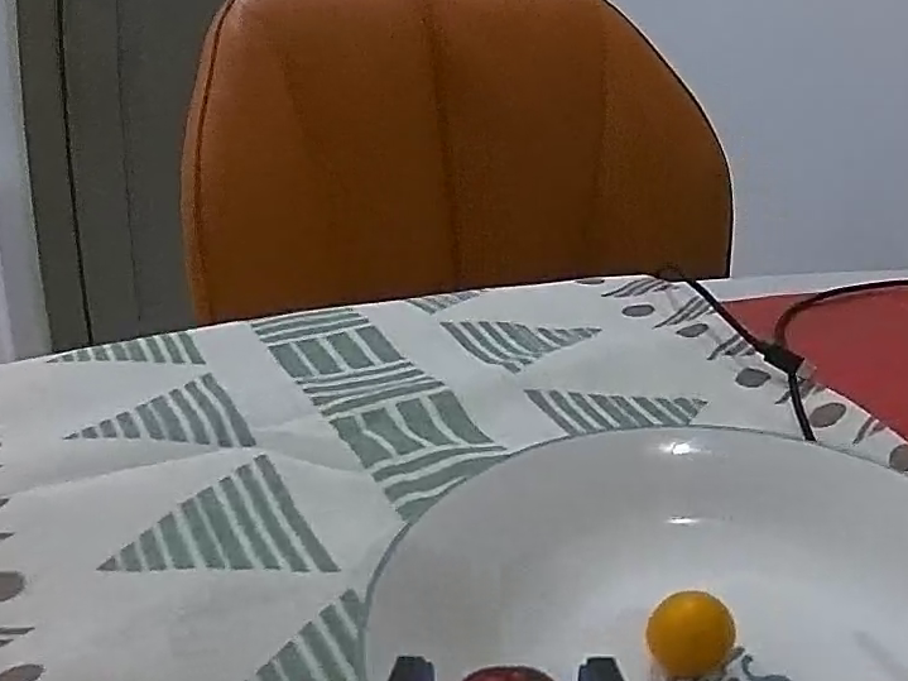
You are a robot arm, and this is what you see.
To get to the small yellow fruit at pixel (692, 631) in this view, which way must the white plate at pixel (544, 562) slide, left or right?
A. left B. right
Answer:
B. right
Quick check: is the small yellow fruit at pixel (692, 631) less than 6 cm wide?
A. Yes B. No
Answer:
A. Yes
